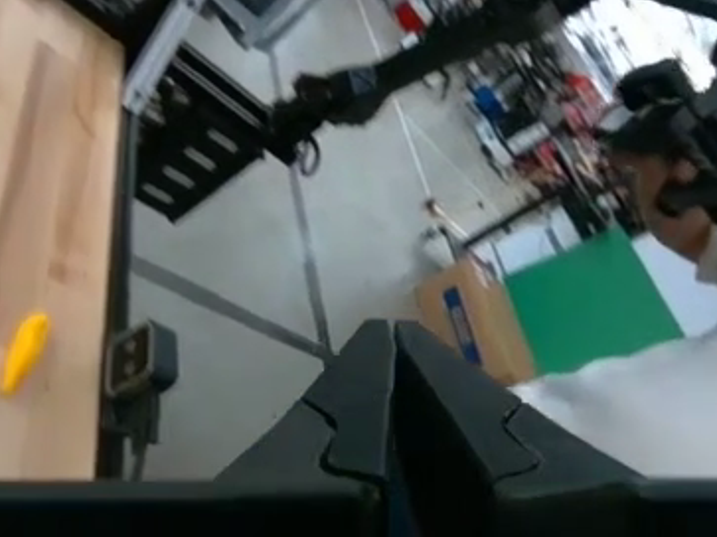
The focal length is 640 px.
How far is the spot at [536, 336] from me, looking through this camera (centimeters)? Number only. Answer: 330.1
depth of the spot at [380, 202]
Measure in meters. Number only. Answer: 3.838
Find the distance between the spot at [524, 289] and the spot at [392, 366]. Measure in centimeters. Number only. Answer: 351.4
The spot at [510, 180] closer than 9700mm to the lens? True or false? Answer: true
